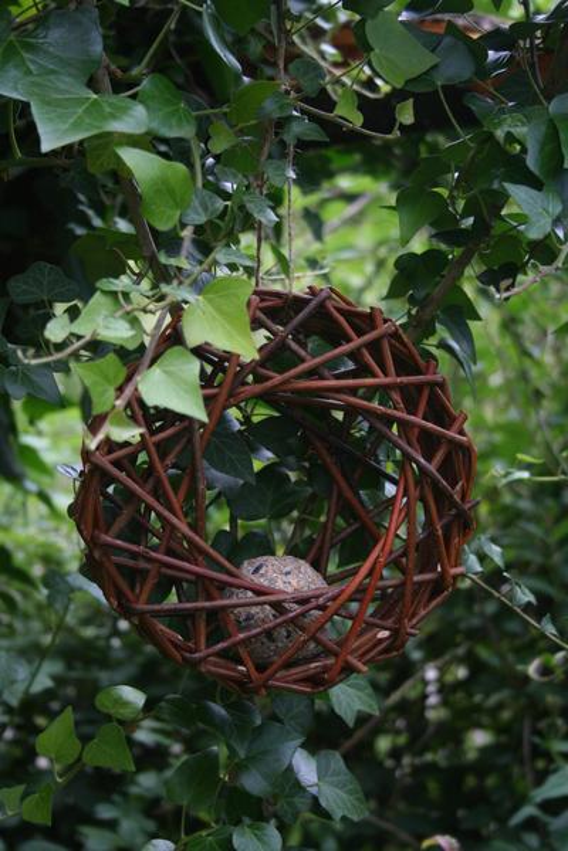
**Question:** Is it the ivy leaf @ 78,112 or the point at 44,291 that's farther from the camera? Tell me briefly.
**Answer:** The more distant is the point at 44,291.

**Question:** Which is farther from the spot the photo was taken from, the round bird food ball or the point at 473,210? Tell me briefly.
**Answer:** The point at 473,210 lies farther out.

**Question:** Checking: how far is the point at 297,431 from my camera right now? Report lengths in centimetres. Tell me briefly.
**Answer:** 110.6 cm or so.

